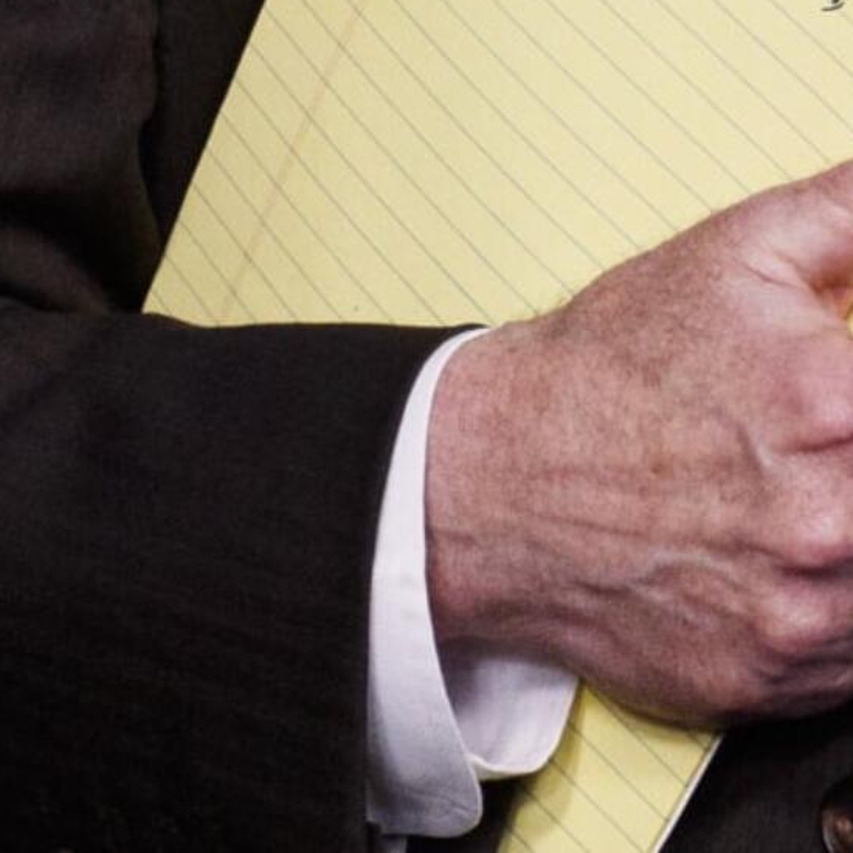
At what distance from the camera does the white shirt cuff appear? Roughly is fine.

689 millimeters

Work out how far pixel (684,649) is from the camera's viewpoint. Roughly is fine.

663 millimeters

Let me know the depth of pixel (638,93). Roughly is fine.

675 millimeters

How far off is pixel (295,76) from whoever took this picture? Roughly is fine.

755 millimeters

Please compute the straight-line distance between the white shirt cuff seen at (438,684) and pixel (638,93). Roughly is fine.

132 millimeters

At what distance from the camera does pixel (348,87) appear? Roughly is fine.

737 millimeters

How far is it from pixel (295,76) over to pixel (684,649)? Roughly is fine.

173 millimeters

